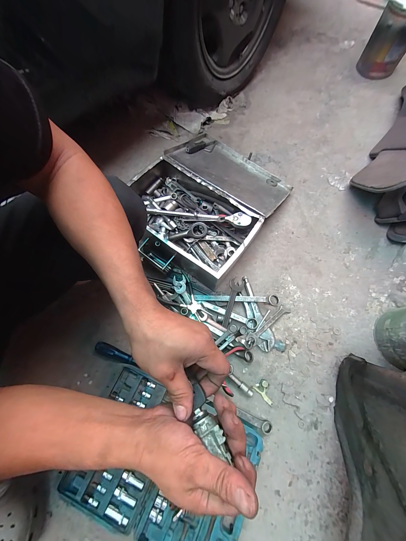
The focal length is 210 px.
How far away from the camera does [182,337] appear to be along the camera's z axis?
215 millimetres

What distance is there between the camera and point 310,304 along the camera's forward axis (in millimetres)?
622

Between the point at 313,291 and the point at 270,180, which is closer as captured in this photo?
the point at 313,291

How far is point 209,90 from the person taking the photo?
0.88 metres

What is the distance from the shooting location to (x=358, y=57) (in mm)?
1176

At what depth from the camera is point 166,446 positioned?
195 millimetres

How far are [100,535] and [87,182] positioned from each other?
2.294 feet

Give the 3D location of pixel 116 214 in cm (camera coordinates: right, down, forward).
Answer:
(-11.2, -7.3, 27.0)

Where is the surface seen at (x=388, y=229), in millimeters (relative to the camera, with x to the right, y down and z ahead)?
(630, -139, 706)

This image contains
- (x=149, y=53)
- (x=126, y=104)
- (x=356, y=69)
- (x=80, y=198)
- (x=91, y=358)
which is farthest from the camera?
(x=356, y=69)

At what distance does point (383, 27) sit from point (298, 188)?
1.05 meters

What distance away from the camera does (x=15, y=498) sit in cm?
42.5

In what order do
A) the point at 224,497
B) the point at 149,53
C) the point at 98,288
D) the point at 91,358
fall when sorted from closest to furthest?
the point at 224,497
the point at 91,358
the point at 98,288
the point at 149,53

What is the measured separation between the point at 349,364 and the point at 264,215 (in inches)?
16.80

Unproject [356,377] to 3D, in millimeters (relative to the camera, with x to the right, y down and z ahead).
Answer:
(315, 219, 427)

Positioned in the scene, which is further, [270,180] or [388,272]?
[270,180]

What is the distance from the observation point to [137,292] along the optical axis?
234 mm

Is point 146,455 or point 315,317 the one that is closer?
point 146,455

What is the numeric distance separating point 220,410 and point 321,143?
1063mm

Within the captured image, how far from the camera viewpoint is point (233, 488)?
0.558 ft

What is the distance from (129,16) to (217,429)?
116.8 centimetres

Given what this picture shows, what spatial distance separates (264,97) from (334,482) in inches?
57.28

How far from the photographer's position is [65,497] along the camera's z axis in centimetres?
44.0
